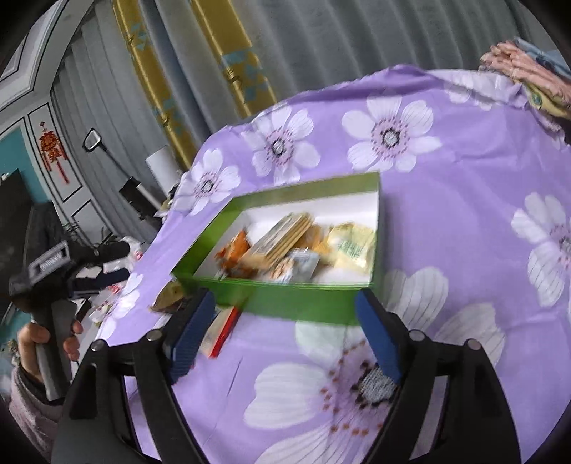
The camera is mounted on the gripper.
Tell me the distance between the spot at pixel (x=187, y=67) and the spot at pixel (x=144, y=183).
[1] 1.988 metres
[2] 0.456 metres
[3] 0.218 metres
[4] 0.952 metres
4
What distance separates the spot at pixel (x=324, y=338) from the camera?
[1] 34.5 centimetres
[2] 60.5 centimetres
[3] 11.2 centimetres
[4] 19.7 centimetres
4
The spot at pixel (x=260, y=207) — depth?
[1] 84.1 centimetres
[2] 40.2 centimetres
2
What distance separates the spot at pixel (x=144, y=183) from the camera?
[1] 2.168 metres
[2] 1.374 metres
2
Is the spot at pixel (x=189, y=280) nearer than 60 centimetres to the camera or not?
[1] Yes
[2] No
1
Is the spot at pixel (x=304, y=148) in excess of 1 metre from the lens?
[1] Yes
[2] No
2
